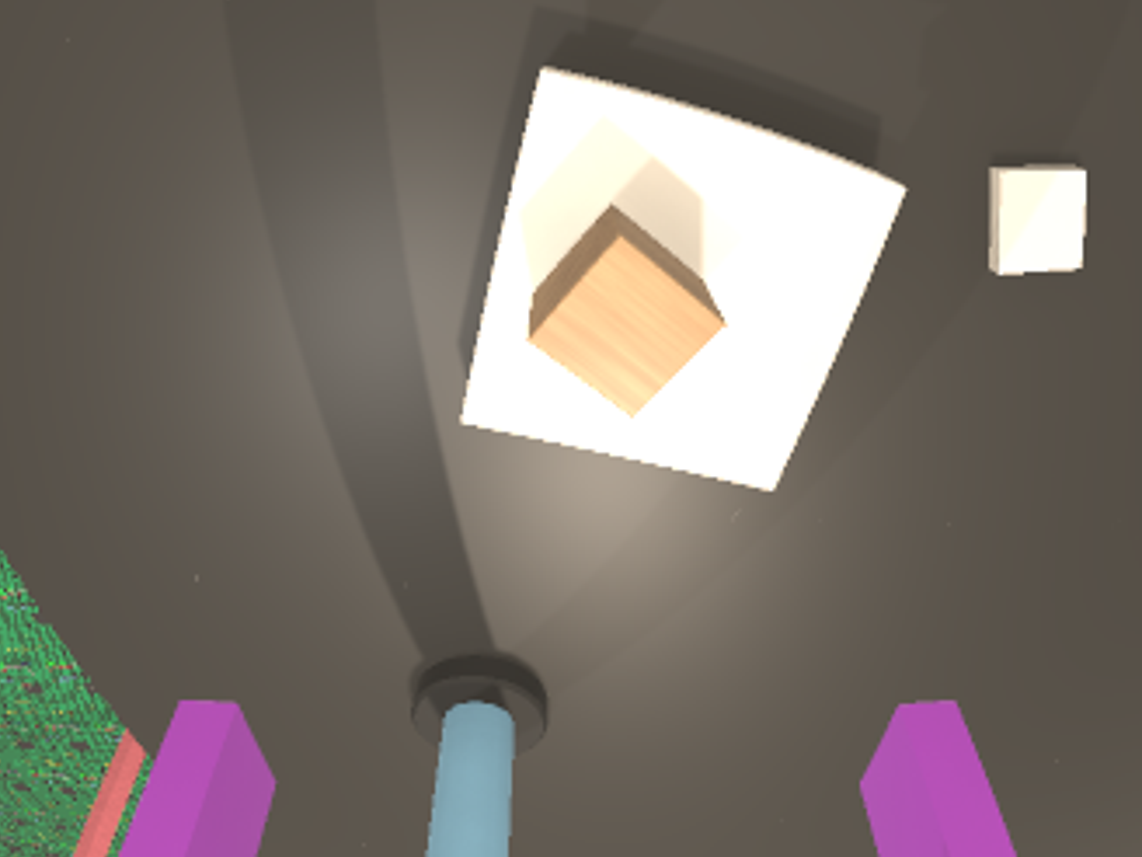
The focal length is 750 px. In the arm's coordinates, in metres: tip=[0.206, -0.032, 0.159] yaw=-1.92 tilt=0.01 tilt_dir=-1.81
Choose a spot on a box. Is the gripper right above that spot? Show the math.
Box: pixel (722, 224)
Where the gripper would land: (565, 343)
Error right in the picture ≈ 0.060 m
Error up in the picture ≈ 0.030 m
Picture right, in the arm's axes = (cos(yaw), sin(yaw)) = (cos(-1.92), sin(-1.92)) = (-0.342, -0.940)
Picture up, in the arm's axes = (-sin(yaw), cos(yaw)) = (0.940, -0.342)
Move = error right × picture right + error up × picture up = 0.060 × (-0.342, -0.940) + 0.030 × (0.940, -0.342) = (0.008, -0.067) m
New position = tip + move = (0.206, -0.032) + (0.008, -0.067) = (0.214, -0.099) m
Distance to move = √(0.008² + (-0.067)²) = 0.067 m
Lined up (within 0.02 m)? 0.067 ≥ 0.02, so no
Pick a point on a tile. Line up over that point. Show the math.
Tile: pixel (1035, 217)
Where the gripper would land: (565, 343)
Error right in the picture ≈ 0.218 m
Error up in the picture ≈ 0.045 m
Picture right, in the arm's axes = (cos(yaw), sin(yaw)) = (cos(-1.92), sin(-1.92)) = (-0.342, -0.940)
Picture up, in the arm's axes = (-sin(yaw), cos(yaw)) = (0.940, -0.342)
Move = error right × picture right + error up × picture up = 0.218 × (-0.342, -0.940) + 0.045 × (0.940, -0.342) = (-0.032, -0.220) m
New position = tip + move = (0.206, -0.032) + (-0.032, -0.220) = (0.174, -0.252) m
Distance to move = √((-0.032)² + (-0.220)²) = 0.222 m
Lined up to begin with (within 0.02 m)? 0.222 ≥ 0.02, so no
